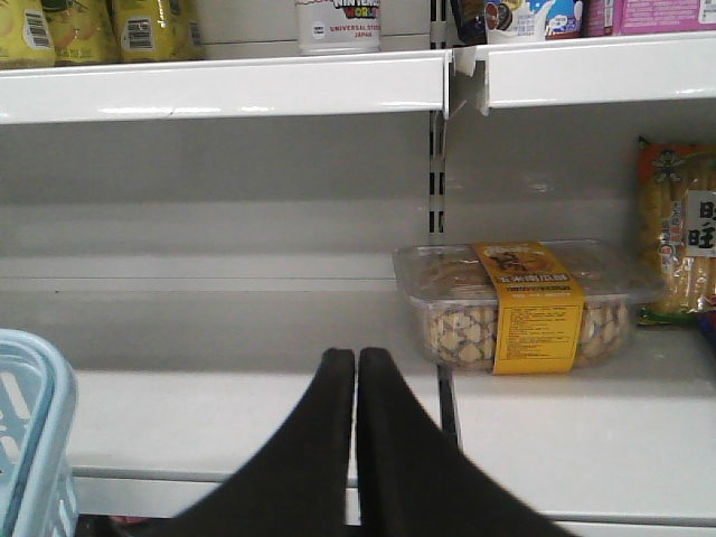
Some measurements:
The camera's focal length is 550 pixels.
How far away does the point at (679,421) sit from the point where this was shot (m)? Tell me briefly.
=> The range from the camera to the point at (679,421) is 0.456 metres.
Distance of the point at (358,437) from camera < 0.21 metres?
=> Yes.
